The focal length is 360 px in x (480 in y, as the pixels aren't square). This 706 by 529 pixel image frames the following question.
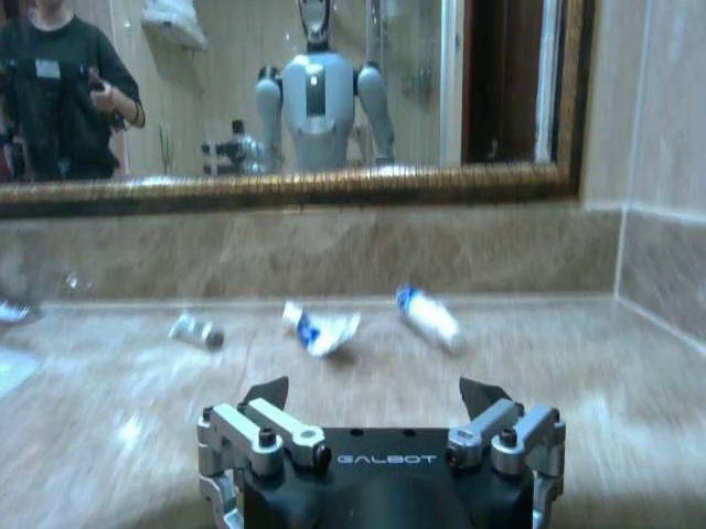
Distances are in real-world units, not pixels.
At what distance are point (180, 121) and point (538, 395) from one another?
2.78 m

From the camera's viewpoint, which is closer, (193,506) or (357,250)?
(193,506)

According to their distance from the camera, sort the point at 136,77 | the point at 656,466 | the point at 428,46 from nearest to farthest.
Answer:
1. the point at 656,466
2. the point at 136,77
3. the point at 428,46

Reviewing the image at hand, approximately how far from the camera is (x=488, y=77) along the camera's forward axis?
1554 millimetres

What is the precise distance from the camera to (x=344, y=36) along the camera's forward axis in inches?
105.30

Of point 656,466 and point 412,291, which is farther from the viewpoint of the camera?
point 412,291

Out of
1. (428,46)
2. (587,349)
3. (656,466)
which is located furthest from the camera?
(428,46)

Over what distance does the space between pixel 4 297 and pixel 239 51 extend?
2.44m

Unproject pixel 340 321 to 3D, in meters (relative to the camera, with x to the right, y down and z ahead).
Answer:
(-0.027, 0.061, 0.589)

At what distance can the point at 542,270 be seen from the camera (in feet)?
2.04

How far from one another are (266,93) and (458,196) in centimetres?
104.1

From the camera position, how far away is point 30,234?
0.70m

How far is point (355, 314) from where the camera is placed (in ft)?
2.00

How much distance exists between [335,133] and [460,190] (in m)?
0.84

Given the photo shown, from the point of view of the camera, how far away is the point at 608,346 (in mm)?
471

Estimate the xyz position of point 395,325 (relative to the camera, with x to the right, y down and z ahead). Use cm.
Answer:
(6.1, 6.3, 56.2)

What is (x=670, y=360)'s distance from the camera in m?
0.44

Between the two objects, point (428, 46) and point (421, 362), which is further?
point (428, 46)

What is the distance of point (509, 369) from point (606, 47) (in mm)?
435

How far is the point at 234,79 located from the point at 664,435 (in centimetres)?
293.9

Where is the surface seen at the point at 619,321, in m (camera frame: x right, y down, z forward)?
(0.393, 0.055, 0.533)

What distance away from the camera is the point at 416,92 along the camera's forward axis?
2.74m

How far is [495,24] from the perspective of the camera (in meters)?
1.49
